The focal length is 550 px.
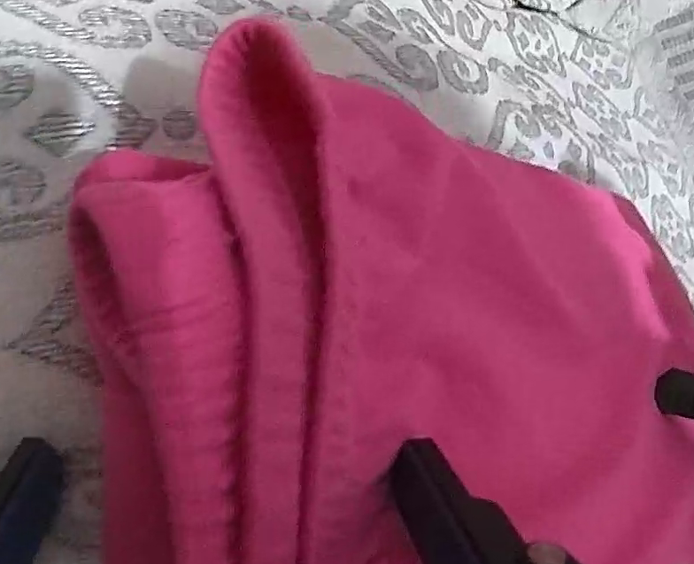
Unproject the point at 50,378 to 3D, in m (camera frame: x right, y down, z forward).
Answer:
(-0.066, 0.022, 0.109)

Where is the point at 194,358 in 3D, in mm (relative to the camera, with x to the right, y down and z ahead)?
(-25, 13, 88)

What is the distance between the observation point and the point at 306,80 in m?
0.109

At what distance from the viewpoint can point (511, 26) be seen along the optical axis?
37.5cm

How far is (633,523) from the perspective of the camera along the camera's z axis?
15.3 centimetres

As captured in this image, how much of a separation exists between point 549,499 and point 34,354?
0.139 metres

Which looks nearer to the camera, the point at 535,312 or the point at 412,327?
the point at 412,327

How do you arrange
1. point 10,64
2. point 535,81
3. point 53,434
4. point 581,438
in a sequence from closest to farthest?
point 53,434, point 10,64, point 581,438, point 535,81

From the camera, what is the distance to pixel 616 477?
6.12 inches

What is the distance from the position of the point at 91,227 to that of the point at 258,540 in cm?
6.9

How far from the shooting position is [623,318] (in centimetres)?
19.4

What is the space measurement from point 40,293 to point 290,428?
7.1 centimetres

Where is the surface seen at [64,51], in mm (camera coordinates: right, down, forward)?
(-82, -72, 138)

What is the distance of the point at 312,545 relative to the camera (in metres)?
0.088

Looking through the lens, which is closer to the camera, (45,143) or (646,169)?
(45,143)

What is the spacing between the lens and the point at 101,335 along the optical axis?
10.3 centimetres

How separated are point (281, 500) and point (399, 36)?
0.222 m

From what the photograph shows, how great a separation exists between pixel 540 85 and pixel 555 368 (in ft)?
0.937

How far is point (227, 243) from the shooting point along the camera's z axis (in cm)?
9.8

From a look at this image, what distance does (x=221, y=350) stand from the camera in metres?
0.091

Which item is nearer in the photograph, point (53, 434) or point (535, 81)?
point (53, 434)

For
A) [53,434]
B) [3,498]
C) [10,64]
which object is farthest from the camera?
[10,64]

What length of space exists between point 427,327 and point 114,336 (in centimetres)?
7.2
